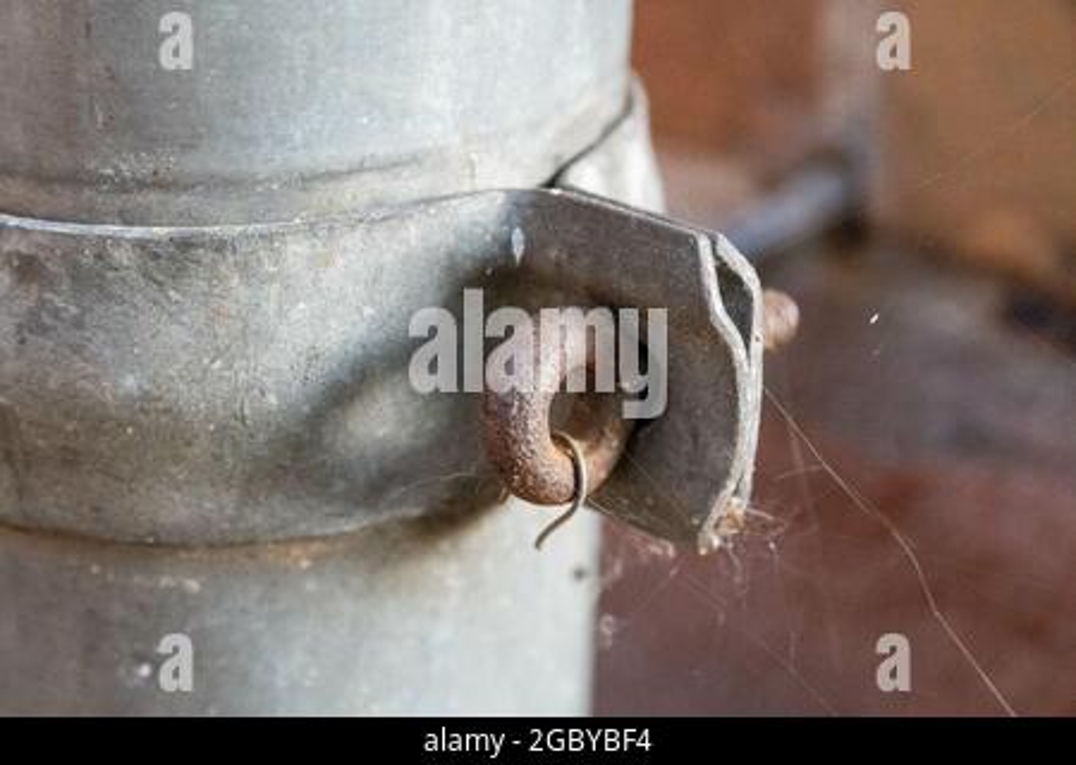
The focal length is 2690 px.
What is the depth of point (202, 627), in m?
0.295
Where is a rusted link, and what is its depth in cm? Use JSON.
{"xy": [534, 412], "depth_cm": 27.2}
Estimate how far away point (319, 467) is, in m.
0.283
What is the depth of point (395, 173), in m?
0.276
